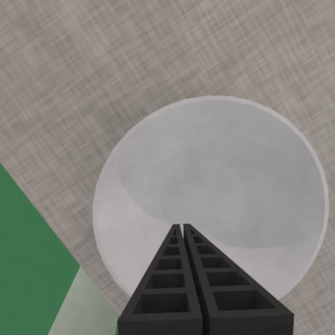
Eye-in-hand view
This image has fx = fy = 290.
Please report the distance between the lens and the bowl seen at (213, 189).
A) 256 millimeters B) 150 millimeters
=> A)
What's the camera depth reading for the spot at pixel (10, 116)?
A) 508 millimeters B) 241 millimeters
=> B)
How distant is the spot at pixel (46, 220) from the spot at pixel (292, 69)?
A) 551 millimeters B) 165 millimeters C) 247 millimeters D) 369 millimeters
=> C)
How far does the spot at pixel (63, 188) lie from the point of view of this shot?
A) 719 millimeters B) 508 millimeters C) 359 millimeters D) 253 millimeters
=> D)
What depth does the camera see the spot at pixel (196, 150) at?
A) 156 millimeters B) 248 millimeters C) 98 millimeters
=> B)
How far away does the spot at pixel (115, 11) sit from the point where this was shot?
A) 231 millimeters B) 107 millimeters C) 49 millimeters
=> A)
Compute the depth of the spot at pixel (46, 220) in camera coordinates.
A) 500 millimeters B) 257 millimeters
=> B)
